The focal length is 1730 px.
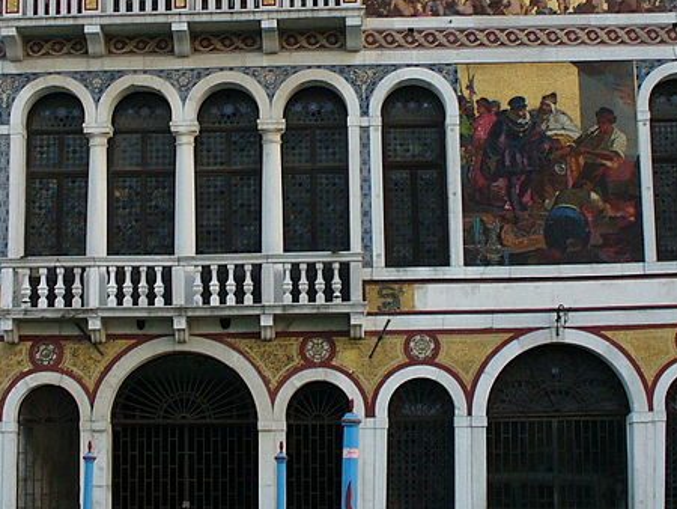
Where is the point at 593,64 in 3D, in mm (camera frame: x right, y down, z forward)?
(3717, -2780, 25391)

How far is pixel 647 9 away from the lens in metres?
25.5

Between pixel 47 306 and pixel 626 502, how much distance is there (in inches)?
343

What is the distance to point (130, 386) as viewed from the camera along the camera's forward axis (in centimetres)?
2566

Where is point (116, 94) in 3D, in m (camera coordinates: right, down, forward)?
(-3.31, -2.38, 25.61)

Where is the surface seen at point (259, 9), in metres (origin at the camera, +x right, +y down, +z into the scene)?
(-1.14, -3.55, 24.97)

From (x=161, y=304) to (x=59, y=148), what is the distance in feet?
10.3

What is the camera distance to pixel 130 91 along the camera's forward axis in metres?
25.8

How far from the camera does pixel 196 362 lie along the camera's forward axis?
25.6 meters

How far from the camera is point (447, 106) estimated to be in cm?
2539

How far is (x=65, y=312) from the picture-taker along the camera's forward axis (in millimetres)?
24647

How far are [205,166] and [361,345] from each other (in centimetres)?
355

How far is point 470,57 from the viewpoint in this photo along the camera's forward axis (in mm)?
25423

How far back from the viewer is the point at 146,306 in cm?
2464

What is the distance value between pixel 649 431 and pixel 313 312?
5019 mm

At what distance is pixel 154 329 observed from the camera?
2513 centimetres

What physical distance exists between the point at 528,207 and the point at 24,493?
8.48 metres

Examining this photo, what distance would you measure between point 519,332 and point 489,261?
1.09 m
